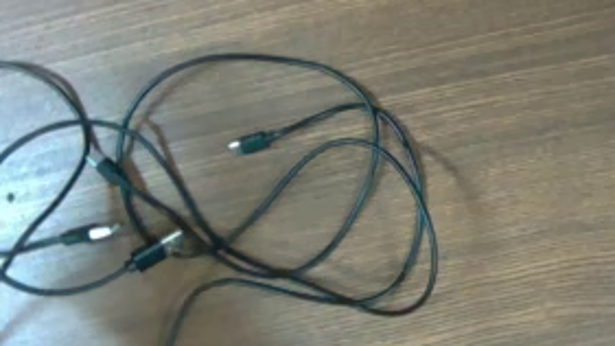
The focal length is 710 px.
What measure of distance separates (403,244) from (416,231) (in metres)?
0.011

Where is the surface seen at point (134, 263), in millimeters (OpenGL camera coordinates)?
(-96, -52, -443)

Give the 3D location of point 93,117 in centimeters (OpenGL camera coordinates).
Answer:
(-12.4, 3.4, -45.8)

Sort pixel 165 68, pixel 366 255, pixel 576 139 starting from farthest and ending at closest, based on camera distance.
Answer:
pixel 165 68
pixel 366 255
pixel 576 139

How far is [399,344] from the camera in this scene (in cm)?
41.1

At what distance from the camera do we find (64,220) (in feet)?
1.507

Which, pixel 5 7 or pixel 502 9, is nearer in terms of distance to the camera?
pixel 502 9

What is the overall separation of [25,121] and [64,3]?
0.246ft

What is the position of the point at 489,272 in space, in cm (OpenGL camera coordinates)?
(10.5, -5.8, -40.0)

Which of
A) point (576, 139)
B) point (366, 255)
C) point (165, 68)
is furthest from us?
point (165, 68)

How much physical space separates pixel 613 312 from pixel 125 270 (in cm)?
28.3

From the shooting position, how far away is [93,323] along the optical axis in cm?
45.3

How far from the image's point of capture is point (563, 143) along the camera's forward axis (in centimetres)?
39.2

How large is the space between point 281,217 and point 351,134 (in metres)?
0.063

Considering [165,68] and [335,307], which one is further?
[165,68]

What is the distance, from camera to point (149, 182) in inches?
17.63

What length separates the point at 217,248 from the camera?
437 mm

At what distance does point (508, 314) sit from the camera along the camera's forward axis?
0.397m

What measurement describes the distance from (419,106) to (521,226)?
3.63 inches

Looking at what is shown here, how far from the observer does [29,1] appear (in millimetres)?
470

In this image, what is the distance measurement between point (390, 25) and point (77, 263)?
9.11 inches

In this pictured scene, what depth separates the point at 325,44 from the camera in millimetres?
426

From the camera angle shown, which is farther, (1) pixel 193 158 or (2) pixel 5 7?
(2) pixel 5 7
